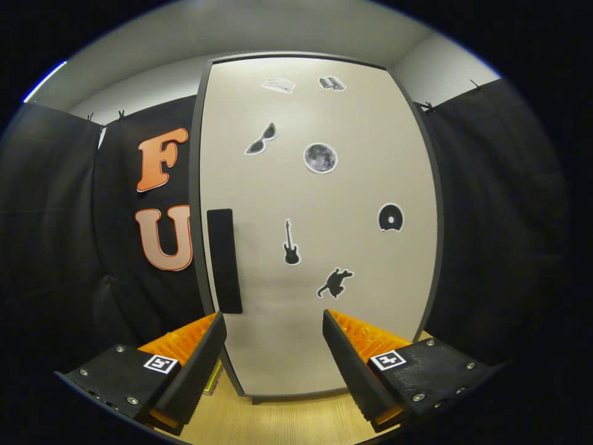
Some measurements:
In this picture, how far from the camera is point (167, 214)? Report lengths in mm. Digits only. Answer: 735
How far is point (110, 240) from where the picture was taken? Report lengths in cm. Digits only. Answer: 65.3
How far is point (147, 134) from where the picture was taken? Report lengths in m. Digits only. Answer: 0.711
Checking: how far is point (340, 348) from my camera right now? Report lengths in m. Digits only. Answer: 0.102
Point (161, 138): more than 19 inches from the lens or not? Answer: Yes.
